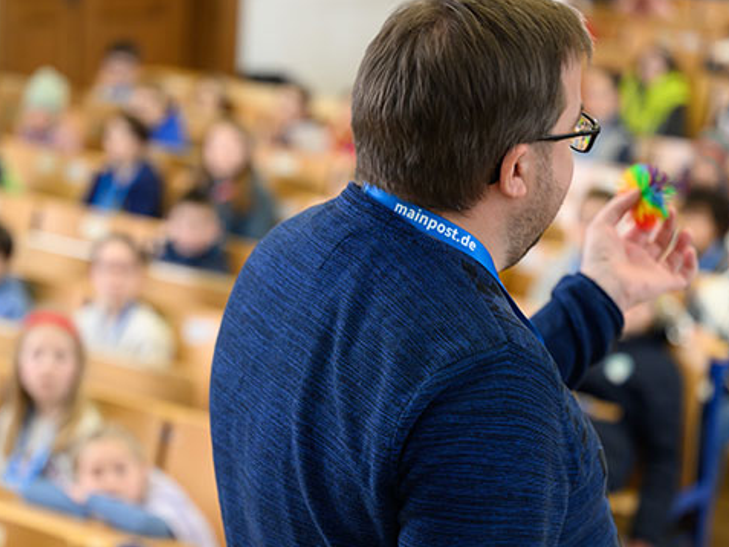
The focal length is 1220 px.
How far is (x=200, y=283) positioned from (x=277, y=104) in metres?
3.48

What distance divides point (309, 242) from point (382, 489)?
22 cm

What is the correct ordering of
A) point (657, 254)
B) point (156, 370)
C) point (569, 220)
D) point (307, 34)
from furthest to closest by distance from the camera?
1. point (307, 34)
2. point (569, 220)
3. point (156, 370)
4. point (657, 254)

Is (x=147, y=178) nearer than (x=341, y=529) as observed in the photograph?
No

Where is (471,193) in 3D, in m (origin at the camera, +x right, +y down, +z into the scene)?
(0.08, -0.06, 0.95)

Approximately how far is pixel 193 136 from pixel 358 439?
646 centimetres

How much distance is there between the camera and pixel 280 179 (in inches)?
237

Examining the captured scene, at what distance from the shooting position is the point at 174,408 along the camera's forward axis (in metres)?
3.11

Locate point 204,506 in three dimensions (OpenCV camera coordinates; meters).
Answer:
(-0.37, 0.54, 2.83)

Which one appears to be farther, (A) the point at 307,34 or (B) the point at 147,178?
(A) the point at 307,34

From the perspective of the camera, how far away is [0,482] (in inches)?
115

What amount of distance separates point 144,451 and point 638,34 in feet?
25.5

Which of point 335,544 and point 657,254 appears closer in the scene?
point 335,544

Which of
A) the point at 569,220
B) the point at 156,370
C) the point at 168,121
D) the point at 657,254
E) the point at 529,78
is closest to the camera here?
the point at 529,78

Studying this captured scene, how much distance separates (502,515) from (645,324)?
254 cm

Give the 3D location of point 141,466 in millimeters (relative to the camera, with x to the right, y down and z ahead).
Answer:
(-502, 435, 2729)

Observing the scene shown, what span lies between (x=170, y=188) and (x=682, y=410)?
328 cm

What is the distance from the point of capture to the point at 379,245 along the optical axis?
95 cm

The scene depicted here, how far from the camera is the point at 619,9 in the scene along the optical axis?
10965mm

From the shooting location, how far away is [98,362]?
3.48 meters

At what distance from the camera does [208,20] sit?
989 centimetres

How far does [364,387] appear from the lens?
0.91 m

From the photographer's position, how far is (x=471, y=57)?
90 centimetres
